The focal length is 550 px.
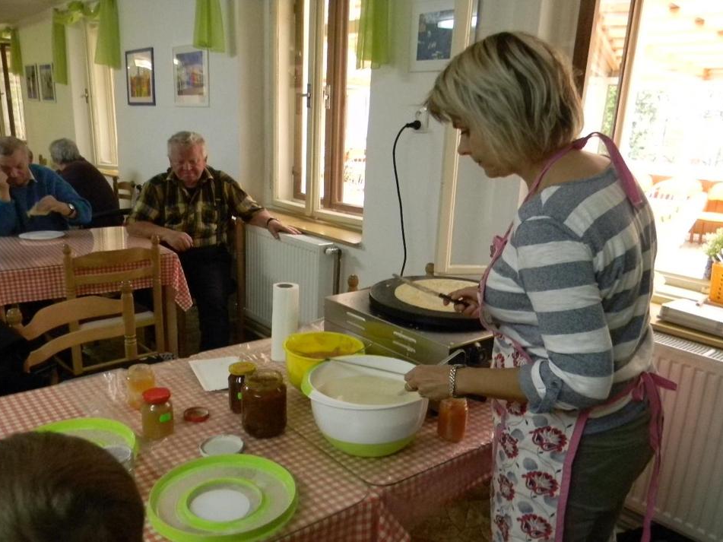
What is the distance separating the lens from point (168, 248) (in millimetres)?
2628

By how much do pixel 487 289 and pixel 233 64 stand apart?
273 centimetres

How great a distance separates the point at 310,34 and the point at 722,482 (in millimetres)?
2641

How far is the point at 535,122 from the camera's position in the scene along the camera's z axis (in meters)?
0.79

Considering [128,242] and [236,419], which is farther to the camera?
[128,242]

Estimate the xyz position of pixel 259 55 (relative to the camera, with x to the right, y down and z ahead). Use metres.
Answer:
(-0.59, -1.24, 3.19)

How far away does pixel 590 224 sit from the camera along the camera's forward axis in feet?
2.43

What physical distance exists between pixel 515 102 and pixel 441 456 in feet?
2.03

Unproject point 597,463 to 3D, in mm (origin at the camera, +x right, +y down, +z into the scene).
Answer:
(368, 299, 867)

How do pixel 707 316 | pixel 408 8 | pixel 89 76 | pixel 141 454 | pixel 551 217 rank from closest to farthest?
1. pixel 551 217
2. pixel 141 454
3. pixel 707 316
4. pixel 408 8
5. pixel 89 76

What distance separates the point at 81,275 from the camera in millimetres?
2043

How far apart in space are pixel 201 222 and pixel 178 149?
386 millimetres

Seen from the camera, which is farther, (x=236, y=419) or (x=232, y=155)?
(x=232, y=155)

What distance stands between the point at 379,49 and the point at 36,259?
5.37 feet

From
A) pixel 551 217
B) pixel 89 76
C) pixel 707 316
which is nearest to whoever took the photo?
pixel 551 217

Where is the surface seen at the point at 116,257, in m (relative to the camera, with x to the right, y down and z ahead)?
(-0.92, -0.05, 2.06)

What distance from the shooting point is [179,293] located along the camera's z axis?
249cm

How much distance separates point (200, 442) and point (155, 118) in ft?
11.6

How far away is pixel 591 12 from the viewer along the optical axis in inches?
74.3

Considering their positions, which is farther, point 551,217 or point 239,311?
point 239,311

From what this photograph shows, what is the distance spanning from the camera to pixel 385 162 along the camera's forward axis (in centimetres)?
247

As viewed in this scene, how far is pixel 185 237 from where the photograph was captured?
275 centimetres

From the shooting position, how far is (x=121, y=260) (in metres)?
2.07
